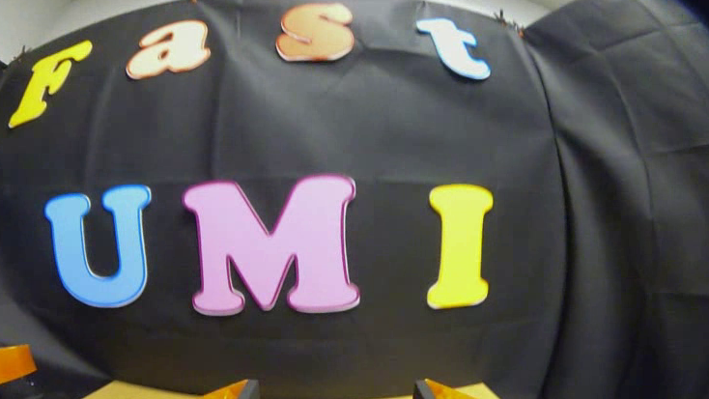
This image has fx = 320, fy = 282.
Prompt: What distance is the spot at column 116, row 311 from the camera at (inches)?
Response: 21.1 inches

Prompt: What's the length of the vector from the spot at column 428, row 233 to the spot at column 246, row 185 (inches)?
Response: 16.1 inches

Prompt: Tell me the distance from the camera to the spot at column 428, row 233. Answer in inches.
Response: 26.3 inches

Prompt: Give me the depth of the spot at column 108, row 321. Answer in inches.
Response: 20.9 inches

Prompt: depth from camera for the spot at column 513, row 327
Answer in inches.
Response: 26.9 inches

